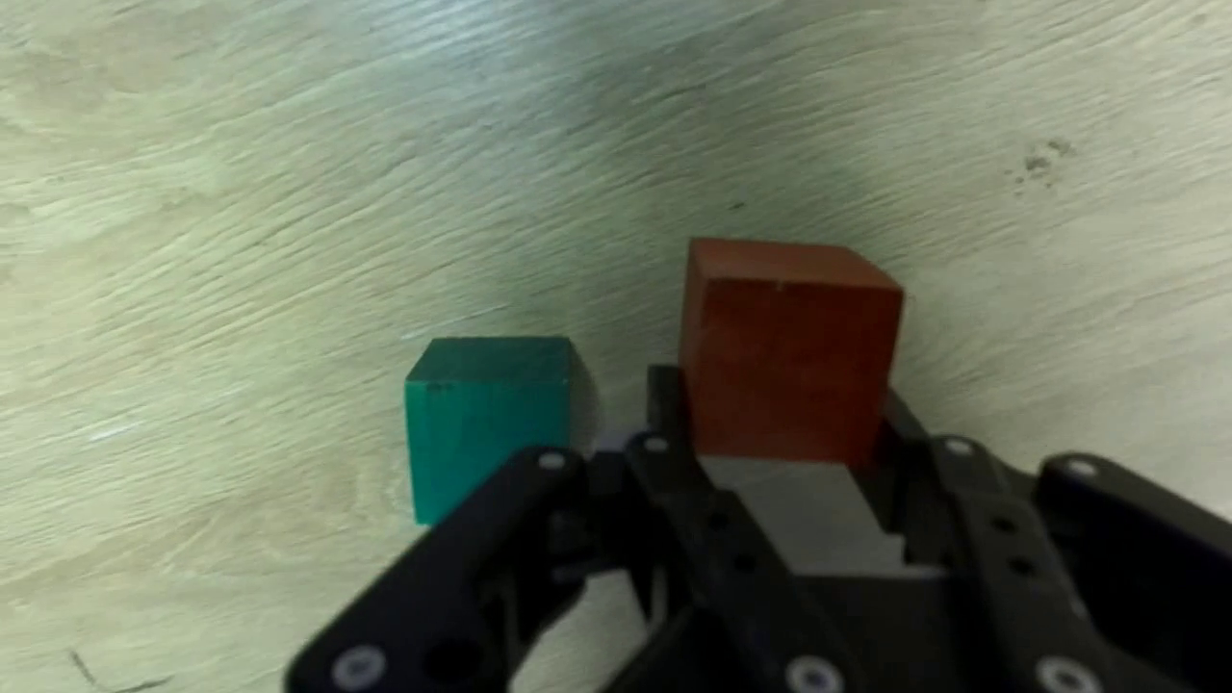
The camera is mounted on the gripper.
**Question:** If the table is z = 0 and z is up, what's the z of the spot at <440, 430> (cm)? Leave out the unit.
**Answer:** 5.2

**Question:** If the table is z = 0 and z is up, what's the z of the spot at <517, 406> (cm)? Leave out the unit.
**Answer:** 5.2

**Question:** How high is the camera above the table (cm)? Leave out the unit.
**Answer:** 25.6

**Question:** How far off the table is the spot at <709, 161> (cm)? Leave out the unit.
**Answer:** 0.0

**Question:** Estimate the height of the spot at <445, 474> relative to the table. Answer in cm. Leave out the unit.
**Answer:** 5.3

